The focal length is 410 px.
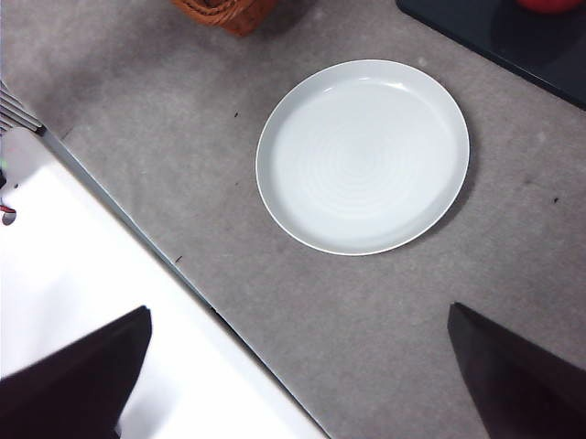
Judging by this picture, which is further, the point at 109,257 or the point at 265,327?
the point at 109,257

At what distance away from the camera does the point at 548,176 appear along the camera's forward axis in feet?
1.084

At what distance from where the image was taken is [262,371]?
13.67 inches

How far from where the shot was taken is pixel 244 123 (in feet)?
1.389

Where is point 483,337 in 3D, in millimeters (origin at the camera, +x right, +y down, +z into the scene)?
(45, 29, 101)

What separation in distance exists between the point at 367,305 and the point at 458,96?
0.201 meters

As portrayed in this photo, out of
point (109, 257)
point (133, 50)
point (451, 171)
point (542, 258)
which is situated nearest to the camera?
point (542, 258)

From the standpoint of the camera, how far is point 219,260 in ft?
1.268

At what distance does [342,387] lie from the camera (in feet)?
1.072

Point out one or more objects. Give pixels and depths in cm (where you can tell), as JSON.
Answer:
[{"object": "tray", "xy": [513, 41], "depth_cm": 36.4}, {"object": "plate", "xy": [363, 155], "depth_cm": 37.4}, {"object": "tomato", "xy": [554, 5]}]

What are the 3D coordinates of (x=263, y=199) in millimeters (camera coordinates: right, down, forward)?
(-34, -17, 375)

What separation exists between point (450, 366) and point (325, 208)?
0.162 meters

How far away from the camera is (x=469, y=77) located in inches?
14.62

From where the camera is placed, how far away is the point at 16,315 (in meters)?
0.429

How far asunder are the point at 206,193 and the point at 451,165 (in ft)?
0.757

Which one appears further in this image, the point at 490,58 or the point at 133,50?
the point at 133,50

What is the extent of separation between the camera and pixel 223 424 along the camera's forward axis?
343mm

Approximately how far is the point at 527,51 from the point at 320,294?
0.275m
